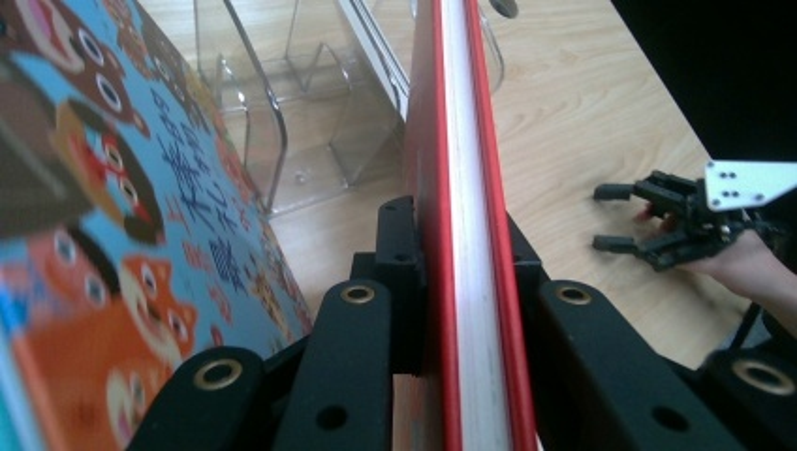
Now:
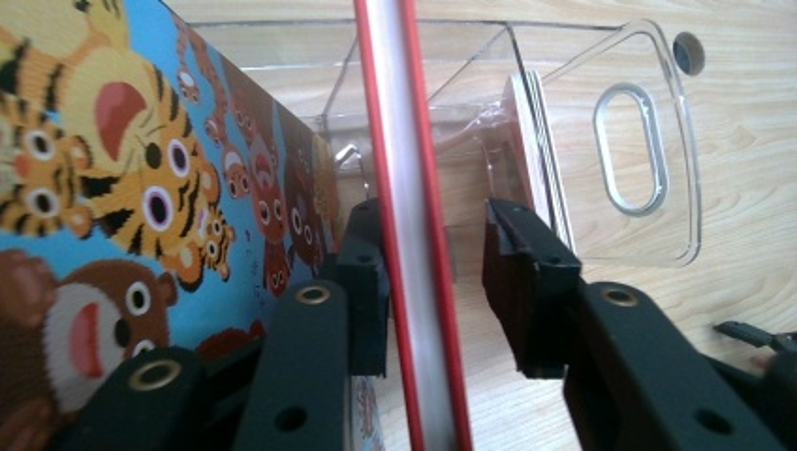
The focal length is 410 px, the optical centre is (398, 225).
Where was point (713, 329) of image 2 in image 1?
[594, 200]
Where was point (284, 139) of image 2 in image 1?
[141, 15]
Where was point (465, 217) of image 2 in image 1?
[348, 136]
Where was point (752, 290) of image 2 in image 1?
[617, 167]
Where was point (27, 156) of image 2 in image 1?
out of view
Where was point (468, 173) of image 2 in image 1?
[343, 104]
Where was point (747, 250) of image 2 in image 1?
[601, 138]
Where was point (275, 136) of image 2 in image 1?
[128, 0]
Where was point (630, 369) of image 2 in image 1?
on the gripper
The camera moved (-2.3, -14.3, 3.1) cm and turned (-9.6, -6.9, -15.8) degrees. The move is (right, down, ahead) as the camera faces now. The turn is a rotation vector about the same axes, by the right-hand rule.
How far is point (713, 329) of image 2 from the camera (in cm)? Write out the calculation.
Same point in image 1: (594, 200)
Lens distortion: small
Without the rotation = (594, 200) rotated by (9.6, 6.9, 15.8) degrees = (671, 193)
Shift in y = 193 − 329 = -136 px
Pixels from centre = 193 − 225 = -32 px
Depth = (focal length × move down − pixels from centre × move ahead) / shift = (410 × (-14.3) − (-32) × 3.1) / (-136) = (-5863 − (-99.2)) / (-136) = -5763.8 / (-136) = 42.4 cm
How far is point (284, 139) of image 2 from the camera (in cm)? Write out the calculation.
Same point in image 1: (141, 15)
Lens distortion: small
Without the rotation = (141, 15) rotated by (9.6, 6.9, 15.8) degrees = (257, -126)
Shift in y = -126 − 139 = -265 px
Pixels from centre = -126 − 225 = -351 px
Depth = (focal length × move down − pixels from centre × move ahead) / shift = (410 × (-14.3) − (-351) × 3.1) / (-265) = (-5863 − (-1088.1)) / (-265) = -4774.9 / (-265) = 18.0 cm
